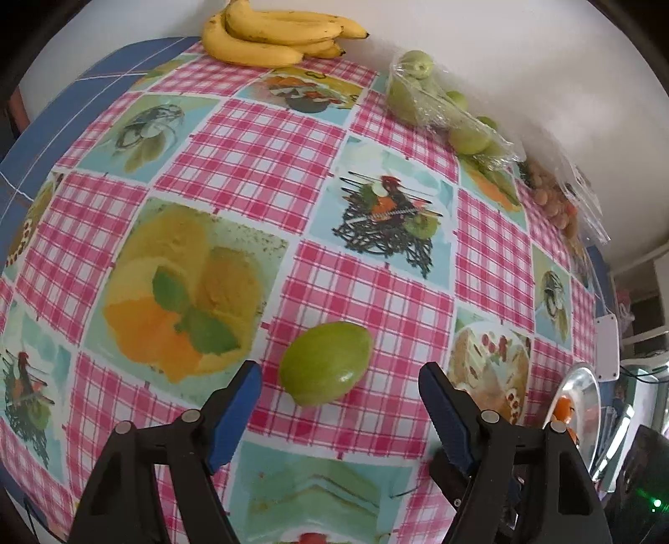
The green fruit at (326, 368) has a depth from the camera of 0.104 meters.
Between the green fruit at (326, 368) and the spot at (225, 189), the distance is 0.142 meters.
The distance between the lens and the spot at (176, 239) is 0.142 meters.
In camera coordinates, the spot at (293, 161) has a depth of 0.182 meters.
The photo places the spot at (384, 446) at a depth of 0.145 meters.
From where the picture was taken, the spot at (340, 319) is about 0.160 meters away.
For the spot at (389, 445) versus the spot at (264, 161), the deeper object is the spot at (264, 161).
